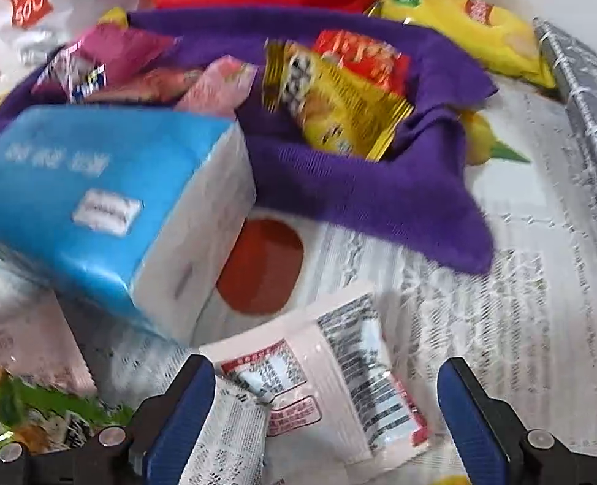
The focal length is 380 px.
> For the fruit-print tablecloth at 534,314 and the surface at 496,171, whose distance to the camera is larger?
The surface at 496,171
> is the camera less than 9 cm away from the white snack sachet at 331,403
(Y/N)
N
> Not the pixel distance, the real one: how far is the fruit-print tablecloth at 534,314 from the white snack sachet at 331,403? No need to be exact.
Approx. 11 cm
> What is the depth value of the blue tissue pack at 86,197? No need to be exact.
Approx. 12 cm
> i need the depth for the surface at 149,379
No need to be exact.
Approx. 14 cm
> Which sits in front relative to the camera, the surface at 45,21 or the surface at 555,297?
The surface at 555,297
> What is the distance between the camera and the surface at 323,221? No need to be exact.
Approx. 19 cm
